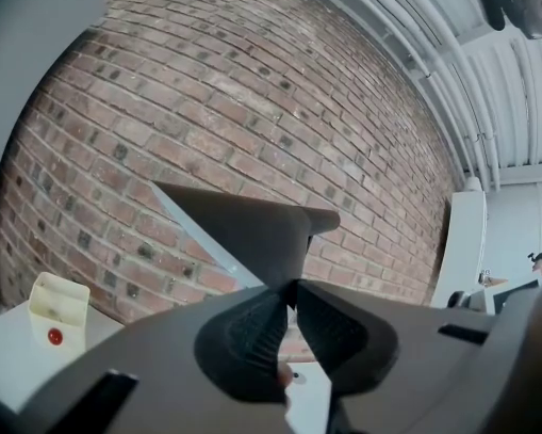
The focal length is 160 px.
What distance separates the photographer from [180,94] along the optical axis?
0.317 m

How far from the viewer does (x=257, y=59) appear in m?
0.364

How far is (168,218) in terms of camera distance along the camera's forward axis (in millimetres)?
338

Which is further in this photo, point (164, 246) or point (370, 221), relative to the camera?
point (370, 221)

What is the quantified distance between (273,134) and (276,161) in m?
0.075

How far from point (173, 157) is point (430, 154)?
140.1 cm

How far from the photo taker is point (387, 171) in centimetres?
56.0

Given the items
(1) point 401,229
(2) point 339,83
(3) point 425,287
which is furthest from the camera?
(3) point 425,287

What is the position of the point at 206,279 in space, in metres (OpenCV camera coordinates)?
(-0.158, 0.152, 0.370)

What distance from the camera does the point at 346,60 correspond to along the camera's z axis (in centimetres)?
47.4

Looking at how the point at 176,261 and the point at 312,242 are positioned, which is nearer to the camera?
the point at 176,261

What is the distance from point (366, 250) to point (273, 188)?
1.391 ft

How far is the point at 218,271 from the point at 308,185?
32.9 cm

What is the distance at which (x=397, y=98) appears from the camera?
601mm

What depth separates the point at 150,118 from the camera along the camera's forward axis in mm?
302

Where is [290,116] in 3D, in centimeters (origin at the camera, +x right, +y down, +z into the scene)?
(5.1, -29.0, 41.3)

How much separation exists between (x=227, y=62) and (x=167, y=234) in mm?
487

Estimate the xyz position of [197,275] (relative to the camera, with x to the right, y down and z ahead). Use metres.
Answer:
(-0.176, 0.140, 0.363)

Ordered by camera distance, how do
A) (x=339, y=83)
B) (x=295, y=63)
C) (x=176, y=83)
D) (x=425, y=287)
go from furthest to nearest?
1. (x=425, y=287)
2. (x=339, y=83)
3. (x=295, y=63)
4. (x=176, y=83)

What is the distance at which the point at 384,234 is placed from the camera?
0.570 metres

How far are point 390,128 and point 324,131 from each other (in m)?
0.428

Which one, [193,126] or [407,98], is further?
[407,98]

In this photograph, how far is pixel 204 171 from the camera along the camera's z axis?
1.169ft
